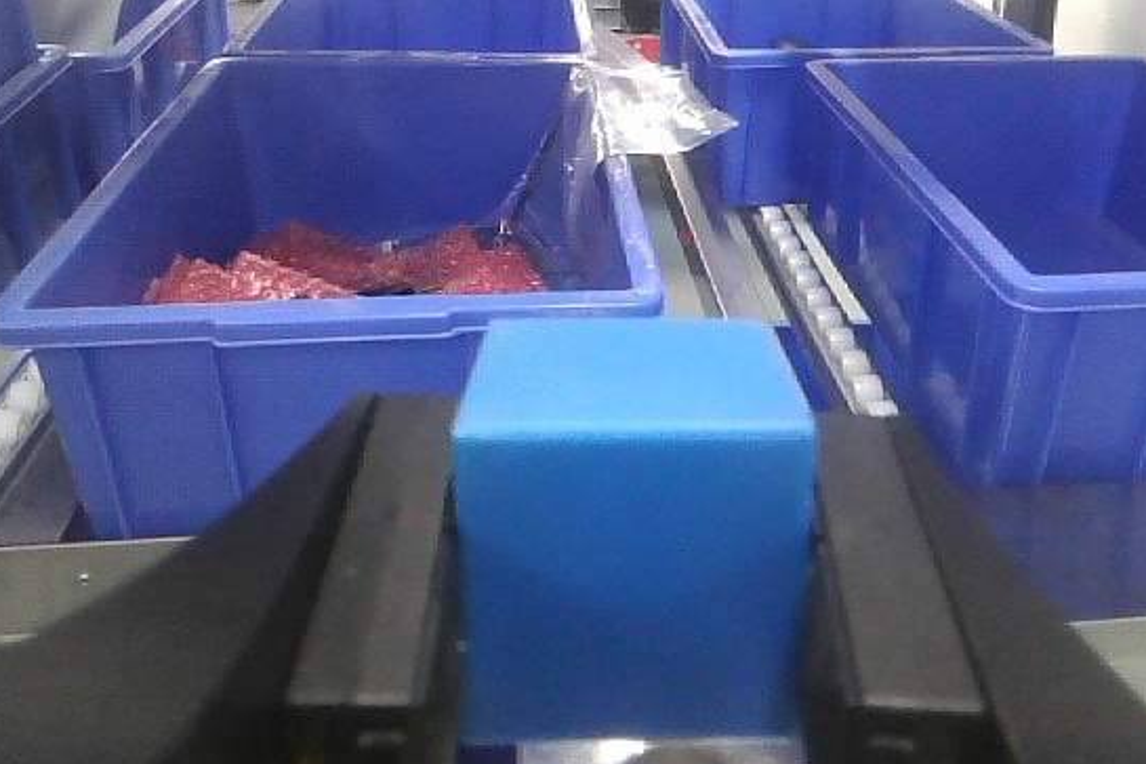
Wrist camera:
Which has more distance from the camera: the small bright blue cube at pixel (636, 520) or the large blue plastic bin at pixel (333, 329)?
The large blue plastic bin.
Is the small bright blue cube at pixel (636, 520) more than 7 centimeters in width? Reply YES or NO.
NO.
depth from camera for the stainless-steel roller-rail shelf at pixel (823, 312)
88.3 centimeters.
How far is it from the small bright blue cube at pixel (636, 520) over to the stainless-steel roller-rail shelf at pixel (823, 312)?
80.9 centimeters.
